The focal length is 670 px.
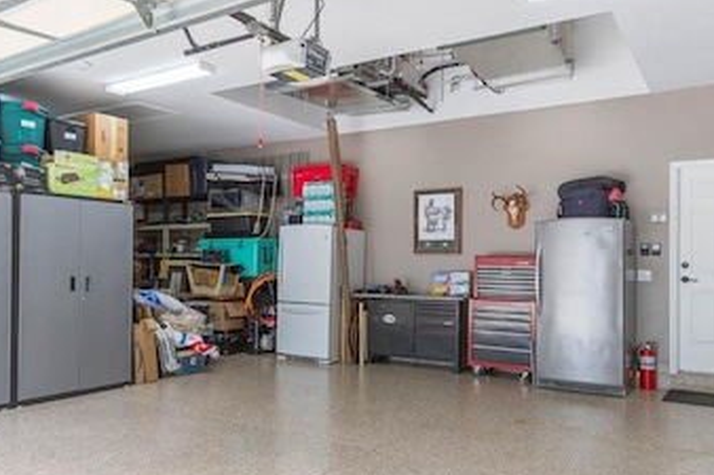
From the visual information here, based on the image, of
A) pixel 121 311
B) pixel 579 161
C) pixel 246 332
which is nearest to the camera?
pixel 121 311

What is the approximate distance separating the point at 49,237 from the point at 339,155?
3812mm

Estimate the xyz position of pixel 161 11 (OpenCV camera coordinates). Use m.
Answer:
(-0.91, -1.04, 3.01)

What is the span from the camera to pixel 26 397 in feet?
16.8

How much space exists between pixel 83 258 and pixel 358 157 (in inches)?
159

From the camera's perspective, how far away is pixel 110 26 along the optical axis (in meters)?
3.17

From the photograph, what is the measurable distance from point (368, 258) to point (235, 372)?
2.42 meters

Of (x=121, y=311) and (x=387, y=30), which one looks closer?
(x=387, y=30)

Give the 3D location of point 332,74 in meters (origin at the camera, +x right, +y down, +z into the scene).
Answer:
(-0.24, -1.44, 5.96)

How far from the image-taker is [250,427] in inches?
184

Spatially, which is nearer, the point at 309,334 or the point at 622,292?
the point at 622,292

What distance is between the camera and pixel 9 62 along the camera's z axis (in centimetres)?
372

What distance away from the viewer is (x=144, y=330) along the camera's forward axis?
20.6 feet

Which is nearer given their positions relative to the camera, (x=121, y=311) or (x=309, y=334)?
(x=121, y=311)

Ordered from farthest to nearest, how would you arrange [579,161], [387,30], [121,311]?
[579,161] > [121,311] > [387,30]

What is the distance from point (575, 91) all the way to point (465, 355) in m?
3.00

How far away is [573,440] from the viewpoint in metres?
4.67

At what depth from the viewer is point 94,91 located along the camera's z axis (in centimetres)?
626

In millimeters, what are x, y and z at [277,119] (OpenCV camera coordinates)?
(-961, -1396, 7868)

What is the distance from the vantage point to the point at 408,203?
27.1 ft

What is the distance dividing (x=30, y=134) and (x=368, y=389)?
3847 millimetres

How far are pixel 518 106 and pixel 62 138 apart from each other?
480 cm

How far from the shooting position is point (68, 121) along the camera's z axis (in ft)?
19.1
